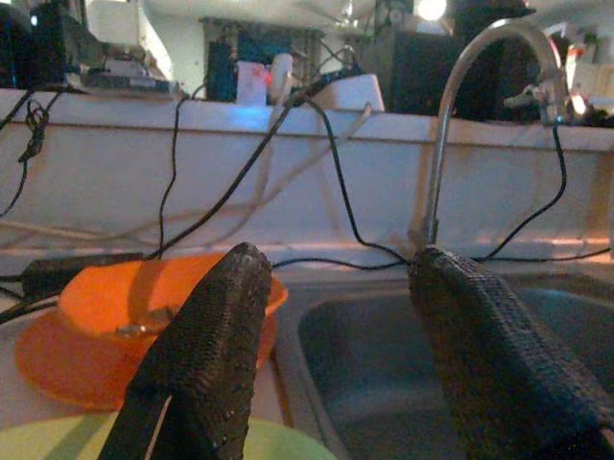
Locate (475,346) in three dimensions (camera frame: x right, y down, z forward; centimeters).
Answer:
(3.0, 2.0, 6.8)

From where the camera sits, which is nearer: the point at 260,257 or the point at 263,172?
the point at 260,257

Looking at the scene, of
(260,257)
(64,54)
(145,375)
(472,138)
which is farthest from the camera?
(472,138)

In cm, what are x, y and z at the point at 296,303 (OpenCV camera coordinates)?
(-1.5, 8.5, 47.7)

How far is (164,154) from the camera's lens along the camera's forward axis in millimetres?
490

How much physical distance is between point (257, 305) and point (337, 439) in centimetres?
22.6

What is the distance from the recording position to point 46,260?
1.569 ft

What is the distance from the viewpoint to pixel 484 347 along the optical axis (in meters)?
0.07

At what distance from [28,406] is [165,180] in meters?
0.29

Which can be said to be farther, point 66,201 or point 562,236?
point 562,236

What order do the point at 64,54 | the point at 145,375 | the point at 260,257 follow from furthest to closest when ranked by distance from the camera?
the point at 64,54 > the point at 260,257 > the point at 145,375

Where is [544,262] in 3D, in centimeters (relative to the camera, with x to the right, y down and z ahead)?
(41.6, 4.9, 67.5)

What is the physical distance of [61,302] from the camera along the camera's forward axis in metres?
0.30

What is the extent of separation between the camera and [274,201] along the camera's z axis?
54.7 cm

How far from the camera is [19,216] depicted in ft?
1.56

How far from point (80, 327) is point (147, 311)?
4.43 inches

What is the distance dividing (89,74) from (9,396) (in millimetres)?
325

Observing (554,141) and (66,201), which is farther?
(554,141)

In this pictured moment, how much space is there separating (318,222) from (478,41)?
310 mm

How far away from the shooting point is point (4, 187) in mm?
463

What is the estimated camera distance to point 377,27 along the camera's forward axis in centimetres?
72.0

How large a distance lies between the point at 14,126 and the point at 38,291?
0.20 m

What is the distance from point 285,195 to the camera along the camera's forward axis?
0.55 metres
